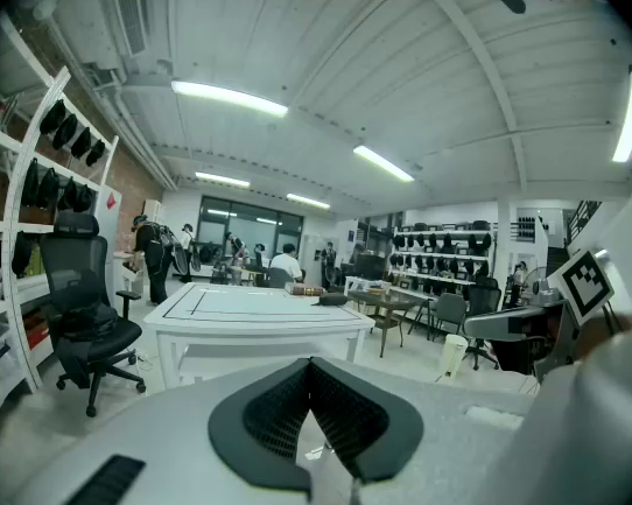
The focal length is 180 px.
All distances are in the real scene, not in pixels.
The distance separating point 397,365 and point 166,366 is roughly 2.05 m.
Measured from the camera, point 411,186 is 3.48 m away.
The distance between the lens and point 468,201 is 2.95 m.
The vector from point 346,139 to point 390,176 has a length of 1.44 m.
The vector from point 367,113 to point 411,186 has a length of 2.14 m.
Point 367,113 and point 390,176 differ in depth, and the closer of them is point 367,113.
